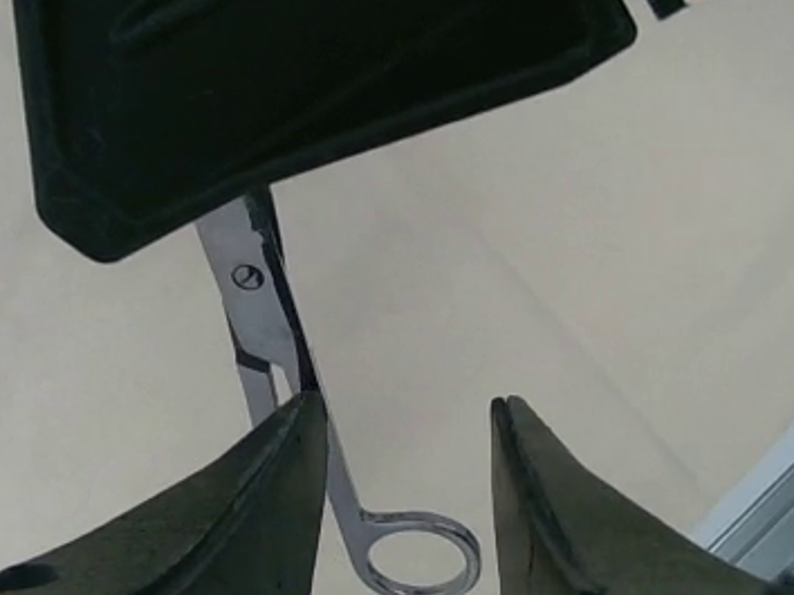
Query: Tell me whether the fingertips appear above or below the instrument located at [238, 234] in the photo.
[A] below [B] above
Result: A
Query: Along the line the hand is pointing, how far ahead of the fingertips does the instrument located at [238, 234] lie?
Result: 0.009 meters
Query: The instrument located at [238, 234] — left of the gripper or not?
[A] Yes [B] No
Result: A
